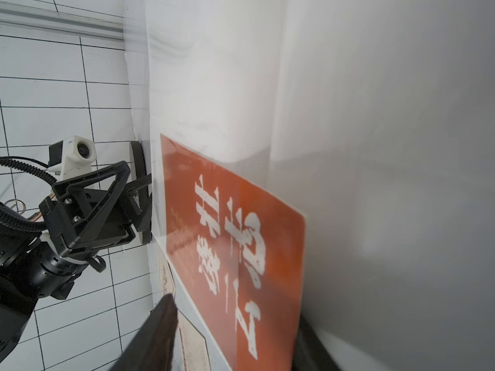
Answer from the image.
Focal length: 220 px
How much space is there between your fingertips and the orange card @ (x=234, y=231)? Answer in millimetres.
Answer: 30 mm
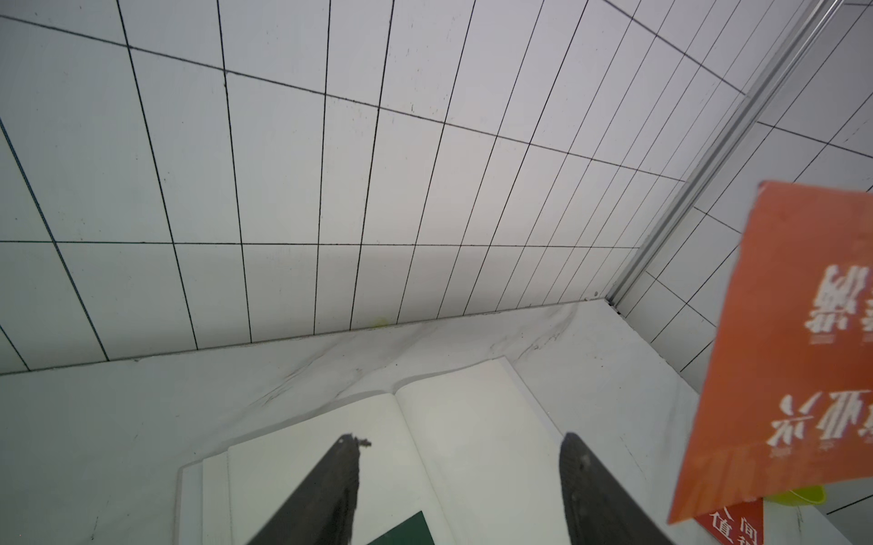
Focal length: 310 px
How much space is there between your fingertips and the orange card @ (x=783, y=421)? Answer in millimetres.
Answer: 105 mm
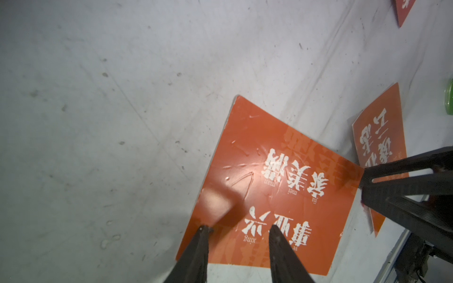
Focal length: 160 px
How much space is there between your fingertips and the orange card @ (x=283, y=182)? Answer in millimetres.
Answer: 50 mm
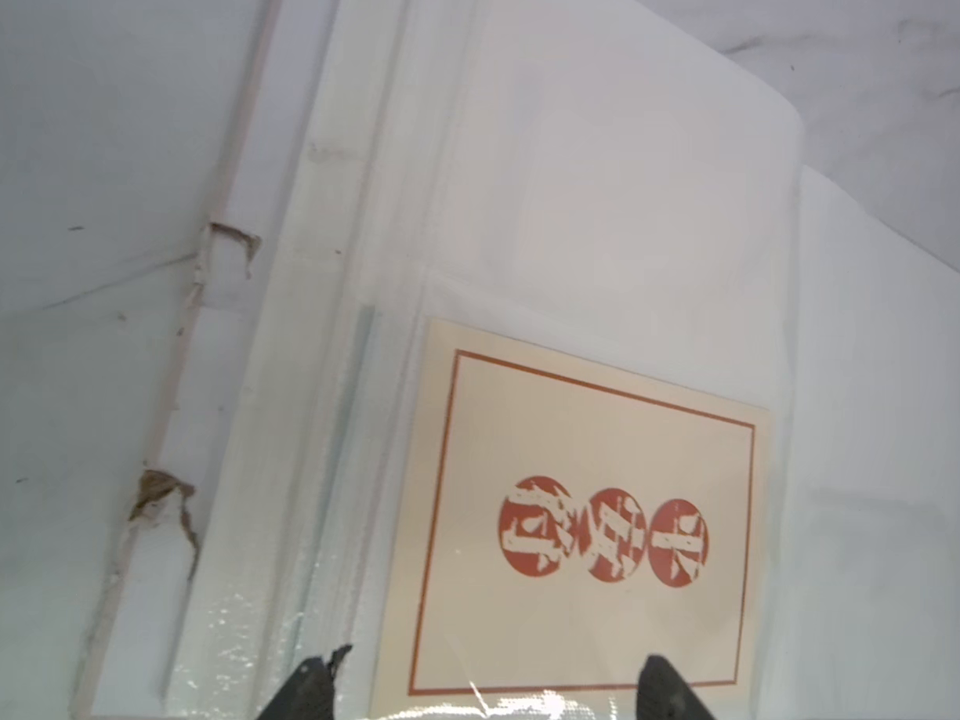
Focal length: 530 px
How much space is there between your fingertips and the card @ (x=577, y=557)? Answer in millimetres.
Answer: 96 mm
